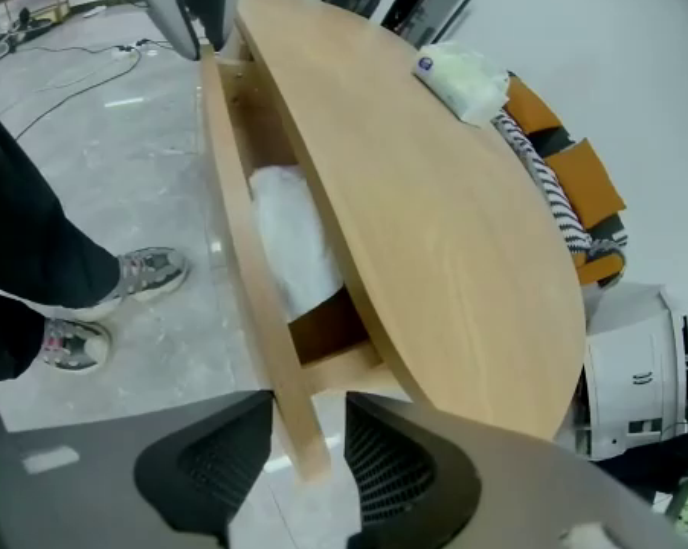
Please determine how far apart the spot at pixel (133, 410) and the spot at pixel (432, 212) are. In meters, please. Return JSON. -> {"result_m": 0.602}
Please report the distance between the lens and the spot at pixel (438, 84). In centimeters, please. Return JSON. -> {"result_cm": 28.7}
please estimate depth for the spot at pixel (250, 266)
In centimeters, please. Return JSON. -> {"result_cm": 12.0}
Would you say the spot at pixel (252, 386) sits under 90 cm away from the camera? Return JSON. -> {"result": true}
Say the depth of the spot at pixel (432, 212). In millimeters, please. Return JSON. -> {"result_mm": 156}
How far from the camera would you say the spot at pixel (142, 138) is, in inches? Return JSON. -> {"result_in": 20.0}
